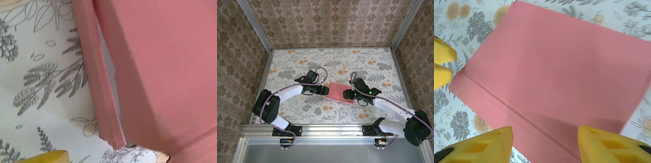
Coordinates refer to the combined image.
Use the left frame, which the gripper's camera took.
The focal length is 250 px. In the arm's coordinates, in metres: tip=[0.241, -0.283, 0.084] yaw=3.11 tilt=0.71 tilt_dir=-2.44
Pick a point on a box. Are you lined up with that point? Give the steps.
Box: pixel (209, 30)
Spot straight below the gripper: (85, 125)
Gap right in the picture ≈ 0.053 m
Gap up in the picture ≈ 0.055 m
Picture right, in the arm's axes = (cos(yaw), sin(yaw)) = (cos(3.11), sin(3.11)) = (-1.000, 0.032)
Picture up, in the arm's axes = (-sin(yaw), cos(yaw)) = (-0.032, -1.000)
Move = gap right × picture right + gap up × picture up = 0.053 × (-1.000, 0.032) + 0.055 × (-0.032, -1.000) = (-0.055, -0.053) m
Goal = tip + move = (0.241, -0.283) + (-0.055, -0.053) = (0.186, -0.336) m
Distance to move = √((-0.055)² + (-0.053)²) = 0.076 m
Lined up (within 0.02 m)? 0.076 ≥ 0.02, so no
